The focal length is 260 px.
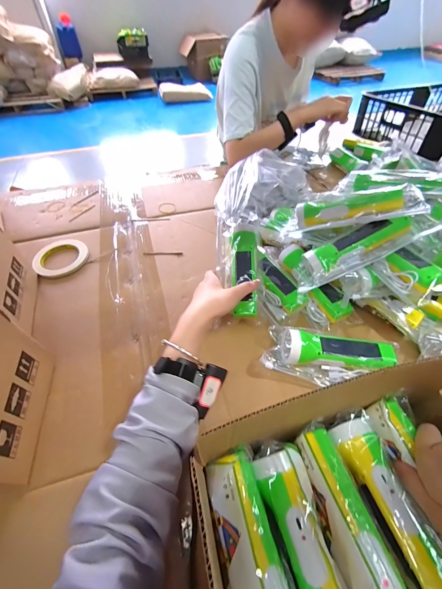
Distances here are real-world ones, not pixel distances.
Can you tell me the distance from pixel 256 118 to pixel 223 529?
3.185 feet

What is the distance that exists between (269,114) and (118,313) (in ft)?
2.697

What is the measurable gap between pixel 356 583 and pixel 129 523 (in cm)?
19.0

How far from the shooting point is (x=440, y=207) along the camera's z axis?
18.40 inches

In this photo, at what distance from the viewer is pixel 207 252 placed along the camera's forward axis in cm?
58.3

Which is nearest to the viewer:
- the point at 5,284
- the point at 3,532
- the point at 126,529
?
the point at 126,529

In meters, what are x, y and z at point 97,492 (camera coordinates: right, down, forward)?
(-0.118, 0.190, 0.253)

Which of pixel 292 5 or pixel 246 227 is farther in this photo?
pixel 292 5

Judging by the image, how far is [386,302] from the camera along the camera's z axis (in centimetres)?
44.8

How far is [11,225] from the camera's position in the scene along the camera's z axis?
671mm

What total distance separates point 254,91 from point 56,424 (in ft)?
3.101

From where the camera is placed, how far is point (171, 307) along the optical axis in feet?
1.580

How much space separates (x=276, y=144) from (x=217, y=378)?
2.440 feet

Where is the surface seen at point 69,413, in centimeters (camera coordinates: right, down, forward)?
(-21.7, 17.1, 37.7)

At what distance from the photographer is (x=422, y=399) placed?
297mm

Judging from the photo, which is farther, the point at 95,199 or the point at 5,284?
the point at 95,199

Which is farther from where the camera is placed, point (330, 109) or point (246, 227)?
point (330, 109)

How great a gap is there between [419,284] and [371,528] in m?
0.317

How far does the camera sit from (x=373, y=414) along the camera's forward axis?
27.0 cm

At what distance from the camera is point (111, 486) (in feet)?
0.842

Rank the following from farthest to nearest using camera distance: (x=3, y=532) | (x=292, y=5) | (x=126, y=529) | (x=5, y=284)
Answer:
1. (x=292, y=5)
2. (x=5, y=284)
3. (x=3, y=532)
4. (x=126, y=529)

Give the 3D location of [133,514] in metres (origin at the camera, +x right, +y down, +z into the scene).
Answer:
(-0.081, 0.206, 0.246)

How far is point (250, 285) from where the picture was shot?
417 millimetres
